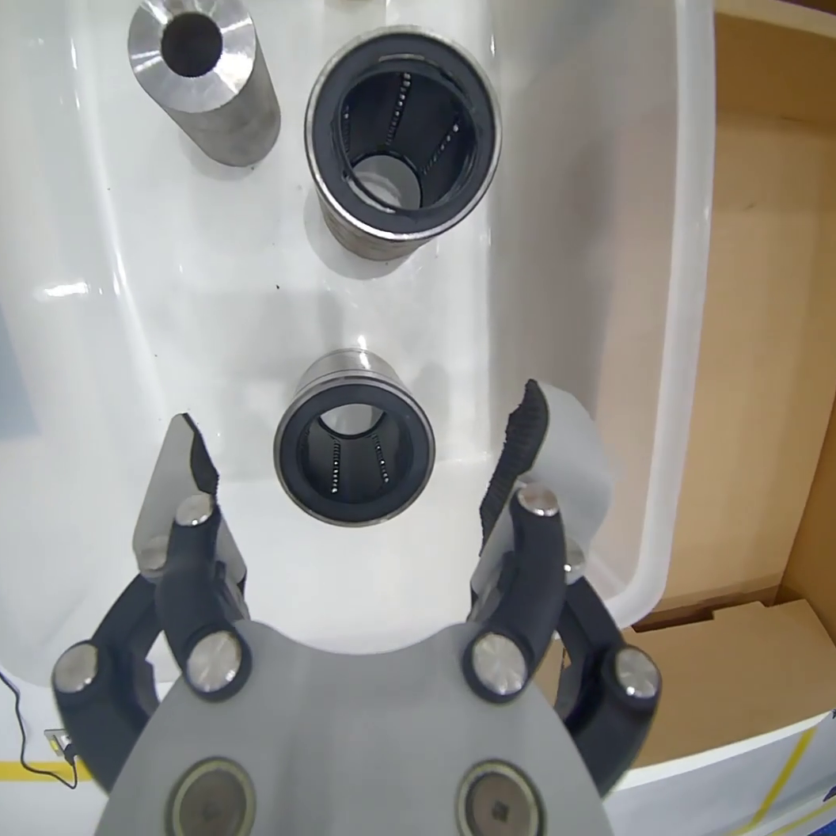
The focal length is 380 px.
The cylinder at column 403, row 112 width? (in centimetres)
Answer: 5.0
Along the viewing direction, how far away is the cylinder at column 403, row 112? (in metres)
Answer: 0.115
